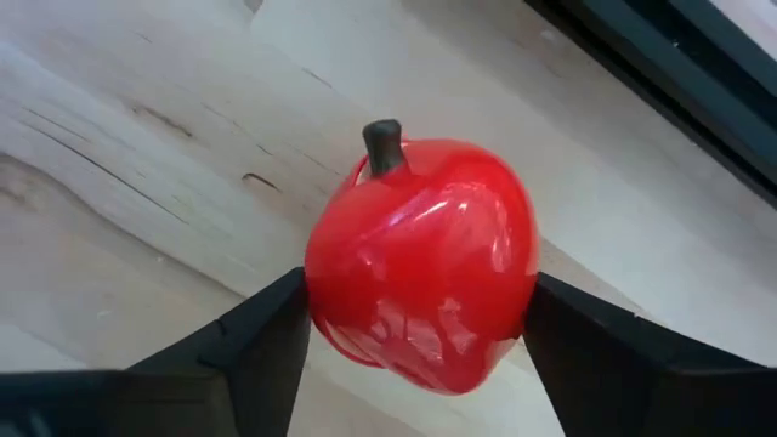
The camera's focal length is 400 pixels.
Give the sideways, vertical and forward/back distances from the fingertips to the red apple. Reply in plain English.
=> Relative to the gripper's fingertips, the red apple is positioned 0.4 cm to the left, 1.5 cm up and 2.4 cm back.
